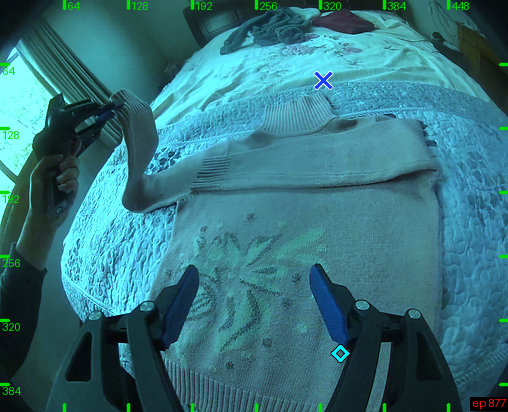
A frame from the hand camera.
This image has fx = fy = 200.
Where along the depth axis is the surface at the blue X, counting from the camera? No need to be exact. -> The surface at the blue X sits about 0.43 m away.
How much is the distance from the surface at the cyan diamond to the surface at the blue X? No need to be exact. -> It comes to 0.60 m.
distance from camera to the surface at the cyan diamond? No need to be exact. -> I'd say 0.16 m.
